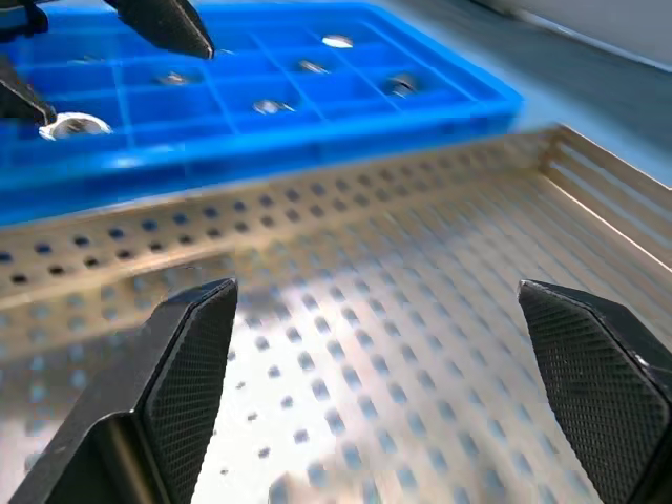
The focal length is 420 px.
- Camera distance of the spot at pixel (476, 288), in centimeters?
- That's 22.0 centimeters.
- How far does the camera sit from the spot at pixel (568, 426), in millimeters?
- Estimated at 81 millimeters.
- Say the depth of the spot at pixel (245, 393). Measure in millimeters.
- It's about 165 millimeters away.
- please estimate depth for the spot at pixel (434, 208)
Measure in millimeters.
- The depth is 263 millimeters.
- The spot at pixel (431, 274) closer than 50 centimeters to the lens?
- yes
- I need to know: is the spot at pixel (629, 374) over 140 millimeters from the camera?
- no
